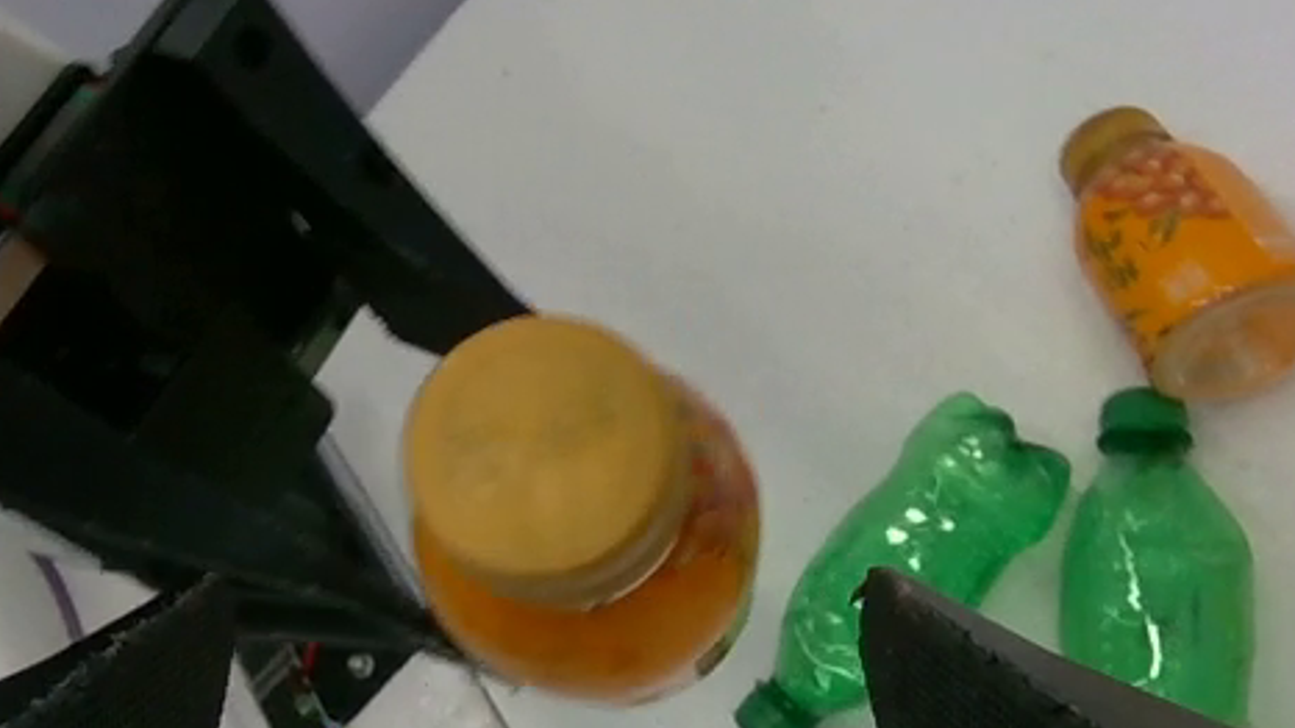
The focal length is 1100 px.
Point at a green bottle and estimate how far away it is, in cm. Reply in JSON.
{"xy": [1157, 571], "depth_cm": 36.7}
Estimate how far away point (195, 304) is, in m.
0.220
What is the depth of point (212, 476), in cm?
24.1
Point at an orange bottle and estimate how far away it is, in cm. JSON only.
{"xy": [1193, 259], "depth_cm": 36.4}
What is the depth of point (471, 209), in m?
0.663
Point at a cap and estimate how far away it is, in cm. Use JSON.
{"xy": [546, 459], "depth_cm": 14.7}
